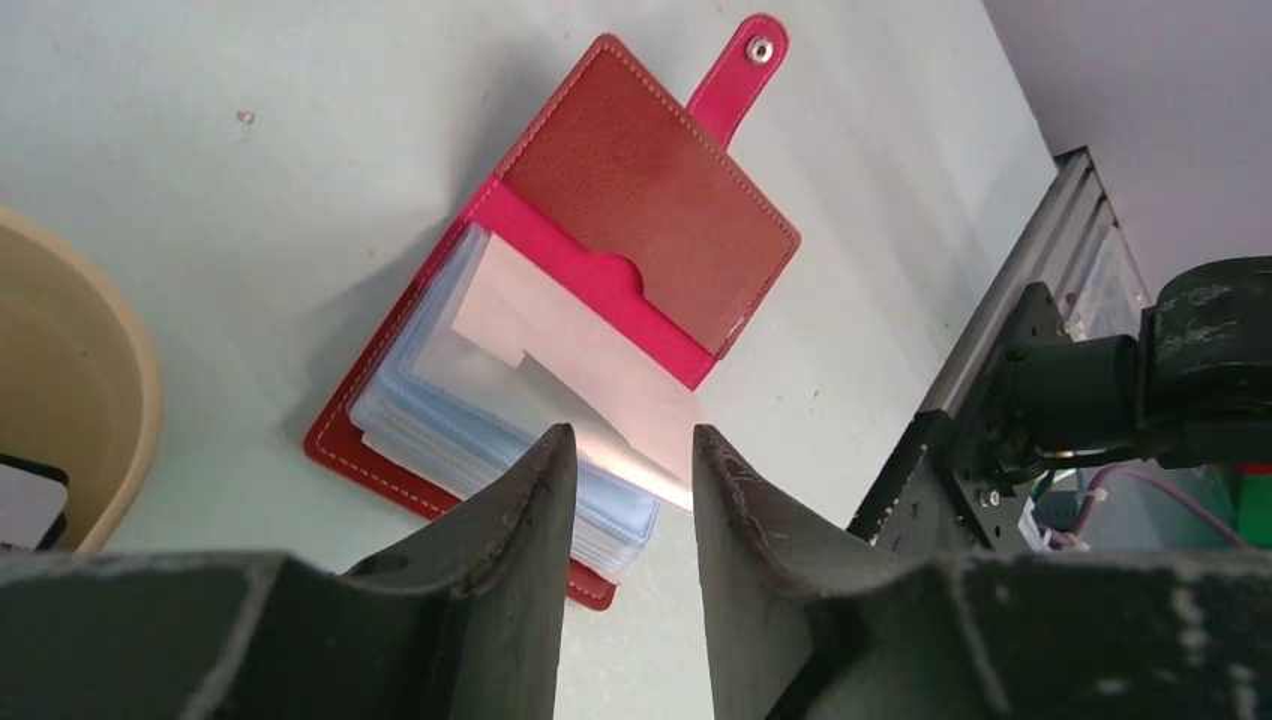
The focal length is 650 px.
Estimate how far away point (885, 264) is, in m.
0.346
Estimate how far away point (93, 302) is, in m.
0.117
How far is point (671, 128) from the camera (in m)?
0.218
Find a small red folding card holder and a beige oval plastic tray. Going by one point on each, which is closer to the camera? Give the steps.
Small red folding card holder: at (620, 198), depth ≈ 21.7 cm
Beige oval plastic tray: at (81, 393), depth ≈ 13.9 cm
Compare the depths: 13.9 < 21.7
Closer to the camera: beige oval plastic tray
